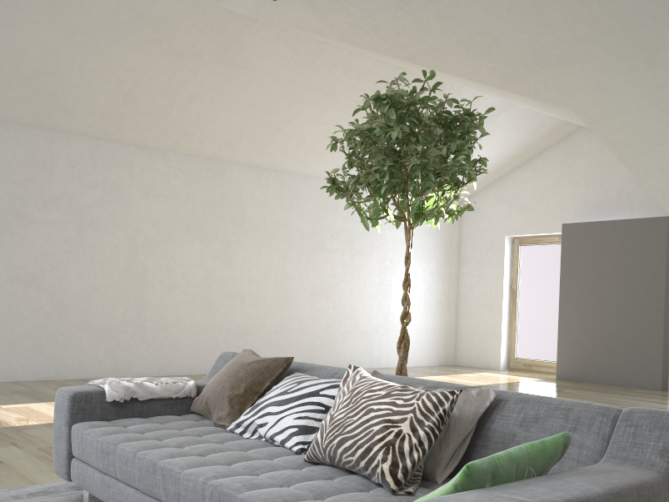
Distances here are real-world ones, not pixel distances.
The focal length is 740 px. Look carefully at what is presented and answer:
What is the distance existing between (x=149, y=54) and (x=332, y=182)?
4763 mm

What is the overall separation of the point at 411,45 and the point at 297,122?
2917 millimetres

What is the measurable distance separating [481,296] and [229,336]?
4467 millimetres

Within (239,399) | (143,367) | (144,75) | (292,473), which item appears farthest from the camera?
(143,367)

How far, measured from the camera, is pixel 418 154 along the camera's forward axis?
3.13 m

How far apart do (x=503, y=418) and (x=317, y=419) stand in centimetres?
74

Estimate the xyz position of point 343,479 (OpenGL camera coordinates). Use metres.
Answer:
(0.03, -0.72, -2.28)

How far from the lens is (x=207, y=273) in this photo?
9600 mm

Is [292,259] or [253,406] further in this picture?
[292,259]

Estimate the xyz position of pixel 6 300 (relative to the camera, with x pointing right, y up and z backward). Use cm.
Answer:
(-351, -54, -812)

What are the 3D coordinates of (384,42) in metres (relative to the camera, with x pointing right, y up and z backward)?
(0.45, 1.83, -6.73)

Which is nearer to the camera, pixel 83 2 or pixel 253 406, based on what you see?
pixel 253 406

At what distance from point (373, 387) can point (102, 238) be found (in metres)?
7.01

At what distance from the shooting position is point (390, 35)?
6599mm

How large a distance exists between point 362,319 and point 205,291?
8.77 ft

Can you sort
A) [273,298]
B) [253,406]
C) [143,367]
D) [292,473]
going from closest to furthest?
1. [292,473]
2. [253,406]
3. [143,367]
4. [273,298]

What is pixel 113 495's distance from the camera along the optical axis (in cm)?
279

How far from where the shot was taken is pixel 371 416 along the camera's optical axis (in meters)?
2.28

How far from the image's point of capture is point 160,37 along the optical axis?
7.42m

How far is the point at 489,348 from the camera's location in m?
11.8

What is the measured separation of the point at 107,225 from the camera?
8839mm

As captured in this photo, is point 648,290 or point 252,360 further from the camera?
point 648,290

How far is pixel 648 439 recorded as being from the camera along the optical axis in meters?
1.94
